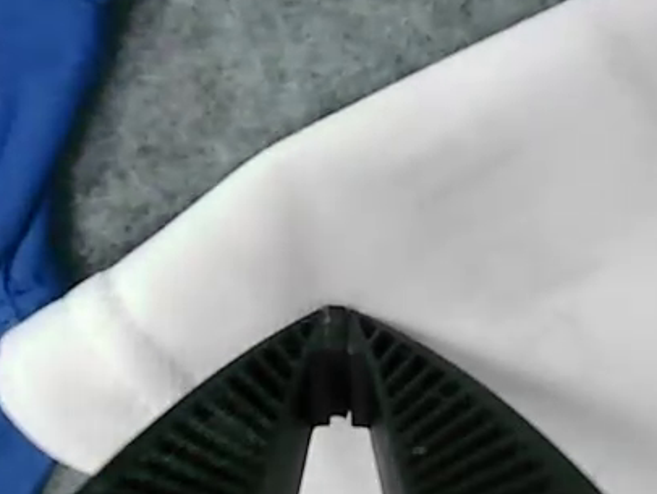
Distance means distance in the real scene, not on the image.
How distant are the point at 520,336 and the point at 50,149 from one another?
78mm

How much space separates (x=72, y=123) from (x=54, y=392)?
4.2cm

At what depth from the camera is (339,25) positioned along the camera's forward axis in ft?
0.360

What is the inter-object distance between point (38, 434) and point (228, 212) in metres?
0.046

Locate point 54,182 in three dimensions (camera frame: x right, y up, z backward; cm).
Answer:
(-4.4, 1.1, -12.3)

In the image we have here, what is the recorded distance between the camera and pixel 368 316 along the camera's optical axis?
4.59 inches

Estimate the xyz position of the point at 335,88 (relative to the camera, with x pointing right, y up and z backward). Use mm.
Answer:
(1, 24, -112)

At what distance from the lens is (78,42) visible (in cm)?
11.0

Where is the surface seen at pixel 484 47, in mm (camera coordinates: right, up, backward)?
(23, 29, -106)

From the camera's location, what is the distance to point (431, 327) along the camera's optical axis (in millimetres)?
116

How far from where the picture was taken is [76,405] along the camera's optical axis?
0.391 ft

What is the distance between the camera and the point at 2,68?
113 millimetres

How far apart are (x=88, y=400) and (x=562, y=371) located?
0.074 metres

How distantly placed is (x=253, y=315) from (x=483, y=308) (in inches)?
1.41

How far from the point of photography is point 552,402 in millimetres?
116

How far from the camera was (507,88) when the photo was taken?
0.343 feet

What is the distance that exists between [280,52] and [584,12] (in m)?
0.046

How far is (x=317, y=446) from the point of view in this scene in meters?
0.126
